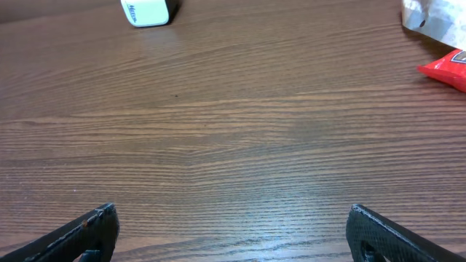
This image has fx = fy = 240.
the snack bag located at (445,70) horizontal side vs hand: right
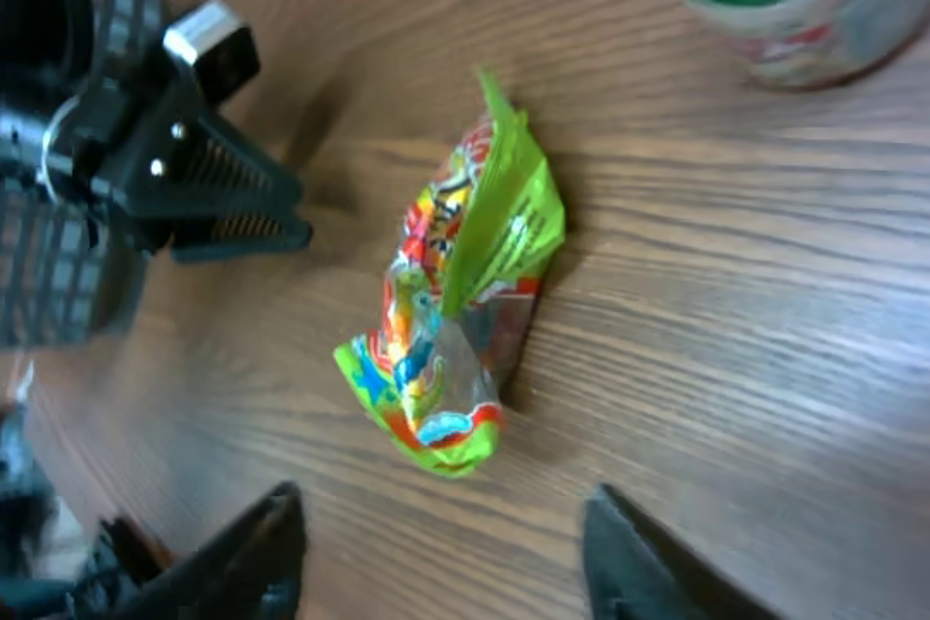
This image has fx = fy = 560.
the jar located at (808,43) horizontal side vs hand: right
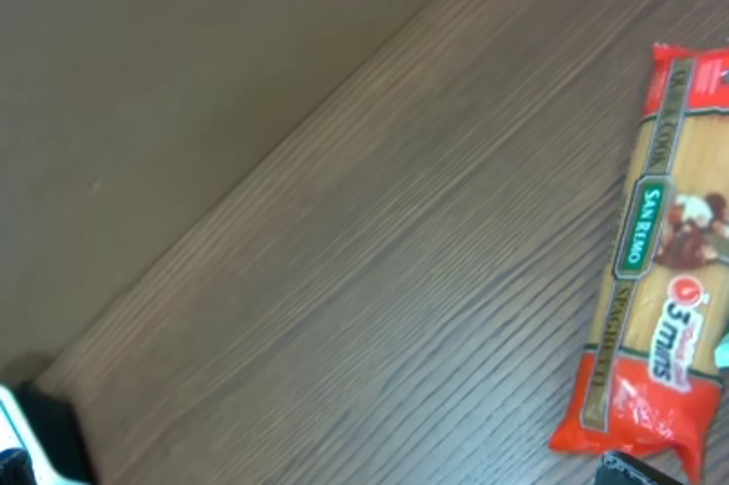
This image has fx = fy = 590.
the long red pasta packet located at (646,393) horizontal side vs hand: right
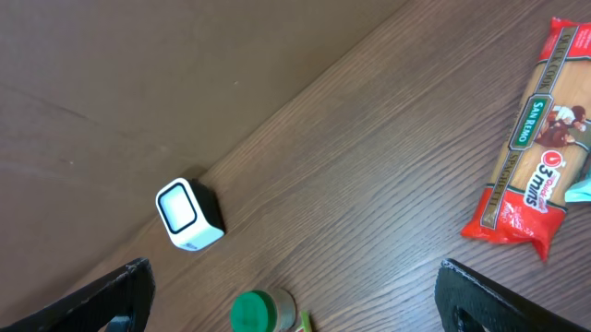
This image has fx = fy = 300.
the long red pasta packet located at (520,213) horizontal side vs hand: right
